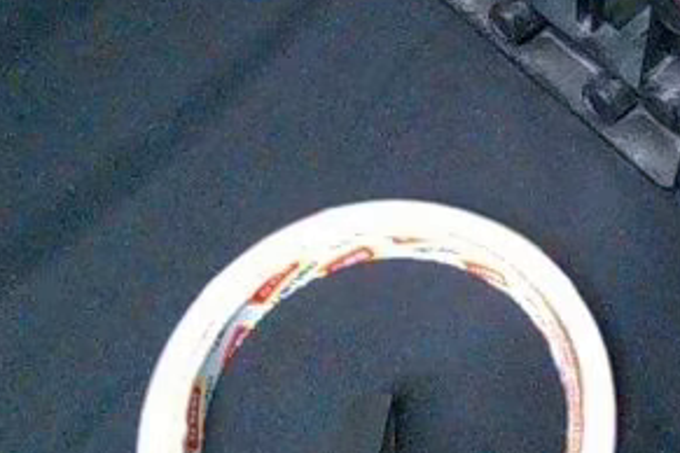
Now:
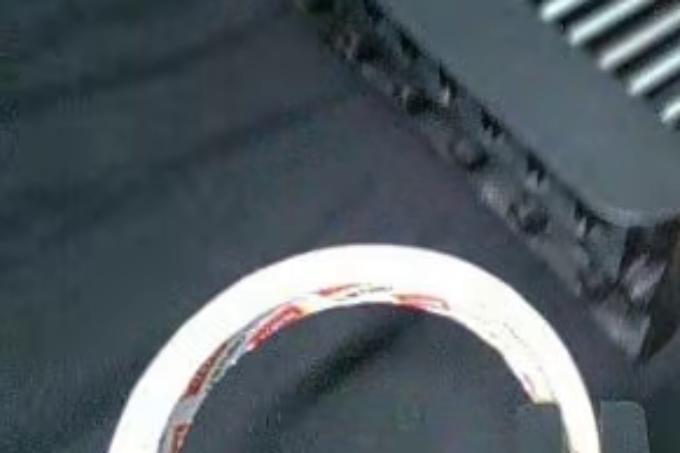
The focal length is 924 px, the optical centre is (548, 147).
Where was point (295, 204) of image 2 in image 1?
[217, 34]
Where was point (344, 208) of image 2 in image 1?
[280, 34]
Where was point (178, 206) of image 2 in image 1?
[68, 48]
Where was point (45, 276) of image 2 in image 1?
out of view
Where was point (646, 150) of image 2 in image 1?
out of view
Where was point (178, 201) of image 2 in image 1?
[67, 43]
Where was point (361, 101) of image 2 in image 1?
out of view
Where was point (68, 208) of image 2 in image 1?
out of view
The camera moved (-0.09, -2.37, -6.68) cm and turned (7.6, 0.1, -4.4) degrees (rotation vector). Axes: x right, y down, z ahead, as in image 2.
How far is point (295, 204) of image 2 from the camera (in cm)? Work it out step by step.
Same point in image 1: (217, 34)
Lens distortion: small
Corrected for the turn = (217, 34) rotated by (-7.6, -0.1, 4.4) degrees = (223, 132)
Parallax in x = 223 - 295 = -72 px
Pixels from centre = 223 - 548 = -325 px
Depth = (focal length * move right - pixels from centre * move ahead) / parallax = (924 * (-0.09) - (-325) * (-6.68)) / (-72) = (-83.16 - 2171) / (-72) = -2254.16 / (-72) = 31.3 cm
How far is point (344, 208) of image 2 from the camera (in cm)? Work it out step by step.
Same point in image 1: (280, 34)
Lens distortion: small
Corrected for the turn = (280, 34) rotated by (-7.6, -0.1, 4.4) degrees = (285, 137)
Parallax in y = 137 - 208 = -71 px
Pixels from centre = 137 - 147 = -10 px
Depth = (focal length * move down - pixels from centre * move ahead) / parallax = (924 * (-2.37) - (-10) * (-6.68)) / (-71) = (-2189.88 - 66.8) / (-71) = -2256.68 / (-71) = 31.8 cm
